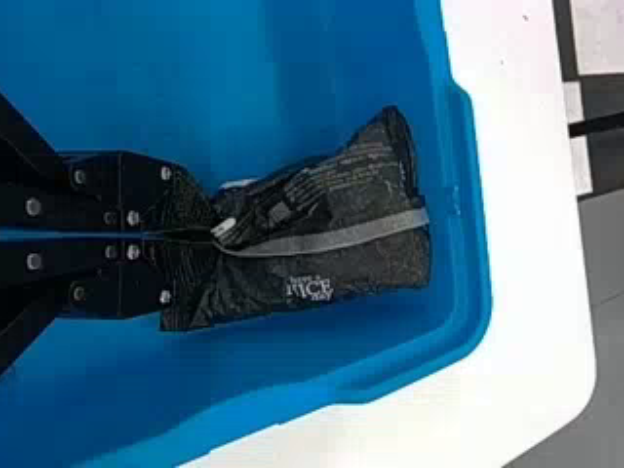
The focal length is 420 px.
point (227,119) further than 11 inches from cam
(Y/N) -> N
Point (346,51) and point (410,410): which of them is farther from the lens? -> Point (410,410)
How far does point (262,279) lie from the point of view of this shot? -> 7.2 inches
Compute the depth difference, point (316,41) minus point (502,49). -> -2.4 inches
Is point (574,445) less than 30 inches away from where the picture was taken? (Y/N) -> N
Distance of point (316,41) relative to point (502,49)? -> 5.8 inches
